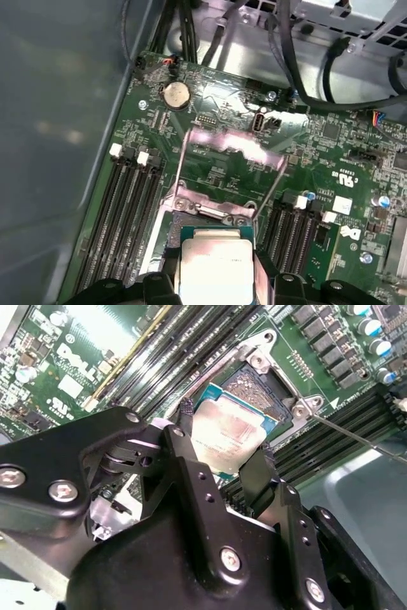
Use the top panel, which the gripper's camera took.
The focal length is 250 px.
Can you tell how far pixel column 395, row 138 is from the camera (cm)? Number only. 19.5
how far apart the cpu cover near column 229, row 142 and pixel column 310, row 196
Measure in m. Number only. 0.072
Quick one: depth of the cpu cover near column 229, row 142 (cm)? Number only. 19.5
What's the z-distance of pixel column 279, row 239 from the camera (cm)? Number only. 18.6
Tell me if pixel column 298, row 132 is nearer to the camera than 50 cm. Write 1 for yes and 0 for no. 1
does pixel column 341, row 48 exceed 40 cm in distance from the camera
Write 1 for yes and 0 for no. 0
